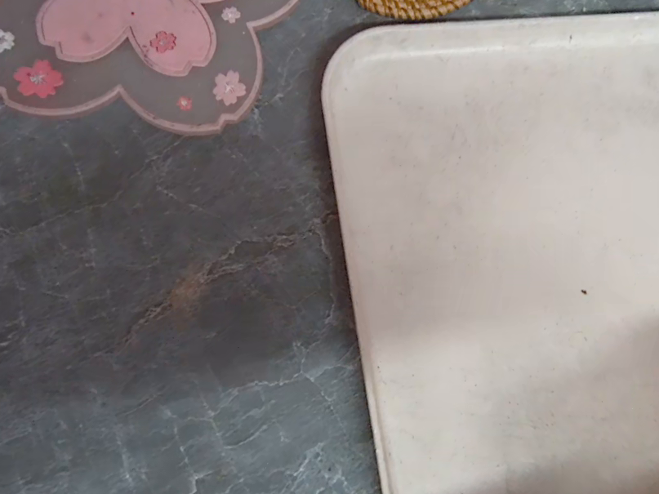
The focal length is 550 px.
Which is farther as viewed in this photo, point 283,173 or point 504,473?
point 283,173

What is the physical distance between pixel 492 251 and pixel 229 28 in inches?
6.22

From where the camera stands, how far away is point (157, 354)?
0.238 metres

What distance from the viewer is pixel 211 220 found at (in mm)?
253

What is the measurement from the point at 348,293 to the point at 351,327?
0.014 m

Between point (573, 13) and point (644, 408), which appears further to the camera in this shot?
point (573, 13)

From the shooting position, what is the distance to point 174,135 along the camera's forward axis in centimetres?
26.1

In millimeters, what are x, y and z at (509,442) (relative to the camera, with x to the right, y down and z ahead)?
(80, 81, 233)

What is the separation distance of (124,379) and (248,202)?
0.087 meters

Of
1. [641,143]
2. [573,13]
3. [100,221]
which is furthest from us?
[573,13]

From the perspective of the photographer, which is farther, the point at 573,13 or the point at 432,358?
the point at 573,13

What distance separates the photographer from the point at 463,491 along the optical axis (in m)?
0.227

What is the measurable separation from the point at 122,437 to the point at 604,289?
0.732 ft

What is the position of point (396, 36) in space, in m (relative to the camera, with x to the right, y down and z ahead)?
(0.034, -0.093, 0.267)

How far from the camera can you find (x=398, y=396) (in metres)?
0.236

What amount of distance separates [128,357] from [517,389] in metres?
0.168

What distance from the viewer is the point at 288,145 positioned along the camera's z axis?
264 mm

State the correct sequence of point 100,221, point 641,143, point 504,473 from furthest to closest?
point 641,143 → point 100,221 → point 504,473

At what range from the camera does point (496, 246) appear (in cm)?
25.5

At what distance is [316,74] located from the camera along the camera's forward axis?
274mm

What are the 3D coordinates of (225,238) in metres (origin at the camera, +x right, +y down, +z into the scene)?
(-0.044, -0.003, 0.252)

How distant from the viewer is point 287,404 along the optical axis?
0.235 m

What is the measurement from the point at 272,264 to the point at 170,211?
4.9 cm
